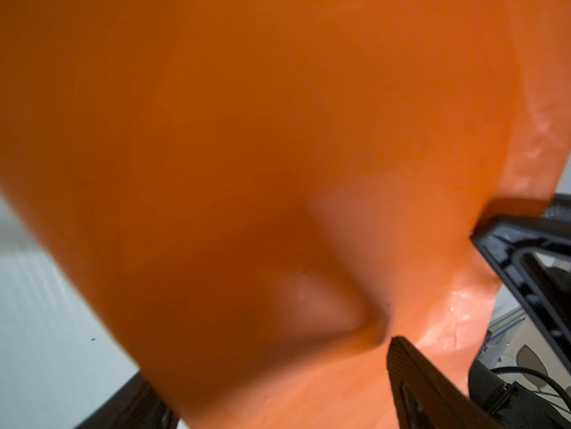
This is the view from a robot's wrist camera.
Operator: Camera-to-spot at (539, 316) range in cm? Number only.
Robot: 10.7
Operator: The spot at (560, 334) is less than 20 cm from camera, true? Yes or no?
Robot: Yes
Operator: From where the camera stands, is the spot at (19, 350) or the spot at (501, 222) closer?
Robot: spot at (501, 222)
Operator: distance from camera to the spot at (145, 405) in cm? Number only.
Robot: 6.9
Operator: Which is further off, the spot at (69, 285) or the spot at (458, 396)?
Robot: spot at (69, 285)
